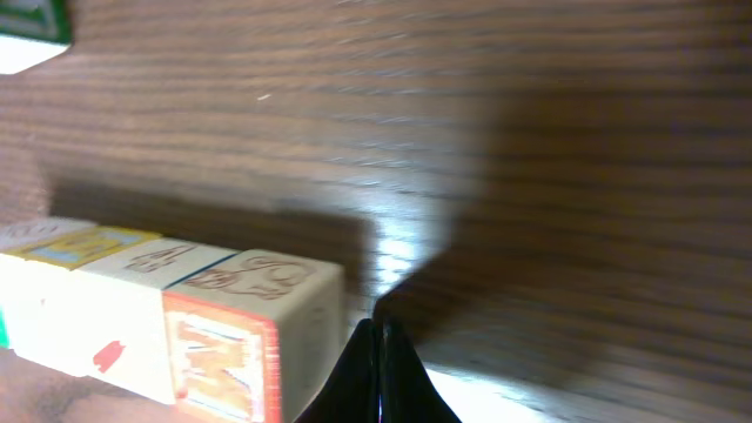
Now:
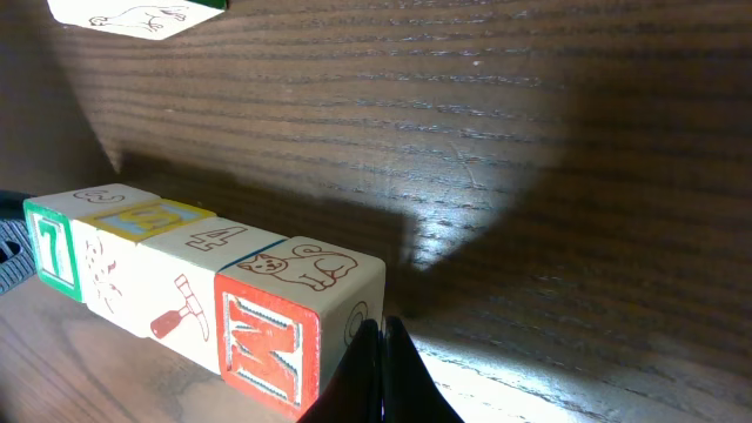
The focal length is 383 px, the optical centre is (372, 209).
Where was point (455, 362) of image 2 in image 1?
hidden
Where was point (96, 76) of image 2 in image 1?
out of view
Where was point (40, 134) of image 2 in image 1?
out of view
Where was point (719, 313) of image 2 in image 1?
[447, 293]
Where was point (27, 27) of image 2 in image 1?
out of view
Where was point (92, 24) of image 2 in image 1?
out of view
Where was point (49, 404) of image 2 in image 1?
out of view
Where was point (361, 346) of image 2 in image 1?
on the gripper
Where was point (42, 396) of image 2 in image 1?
out of view
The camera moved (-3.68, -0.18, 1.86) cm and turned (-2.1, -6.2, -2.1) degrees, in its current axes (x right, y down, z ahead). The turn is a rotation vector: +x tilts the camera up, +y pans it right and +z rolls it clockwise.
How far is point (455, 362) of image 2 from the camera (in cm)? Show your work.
Match in image 1: hidden, so can't triangulate
Depth ≈ 9.7 cm
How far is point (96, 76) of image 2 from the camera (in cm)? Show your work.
Match in image 1: out of view, so can't triangulate
Depth ≈ 13.9 cm
